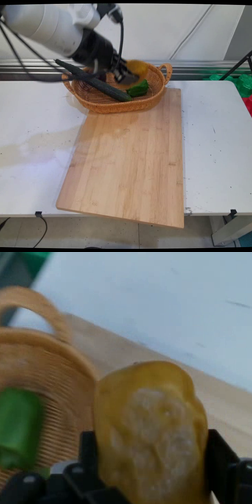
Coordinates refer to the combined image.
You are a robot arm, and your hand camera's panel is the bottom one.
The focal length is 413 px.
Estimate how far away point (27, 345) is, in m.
0.495
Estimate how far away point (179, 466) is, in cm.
15.7
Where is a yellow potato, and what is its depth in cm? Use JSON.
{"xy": [154, 429], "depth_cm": 15.9}
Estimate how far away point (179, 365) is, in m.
0.510
